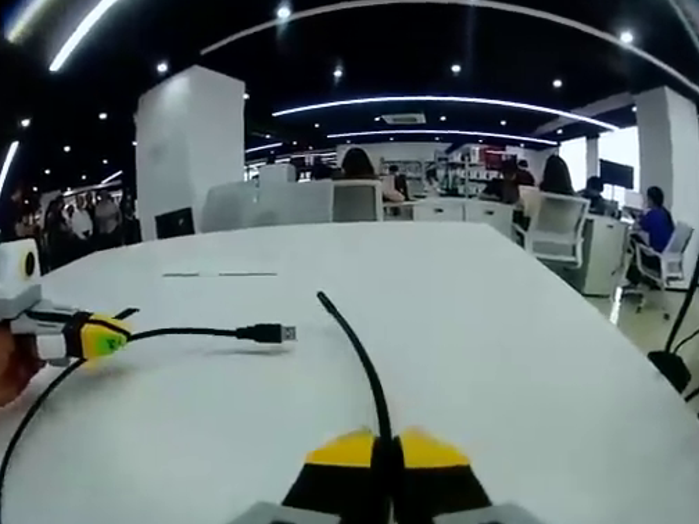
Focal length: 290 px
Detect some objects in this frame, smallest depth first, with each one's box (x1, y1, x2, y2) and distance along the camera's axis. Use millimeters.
1. white office chair: [200, 182, 258, 233], 1652 mm
2. white office chair: [333, 180, 383, 222], 1689 mm
3. white office chair: [513, 193, 589, 268], 1884 mm
4. white cabinet: [567, 215, 628, 297], 2079 mm
5. black computer monitor: [155, 208, 196, 240], 2206 mm
6. black computer monitor: [599, 159, 634, 190], 2897 mm

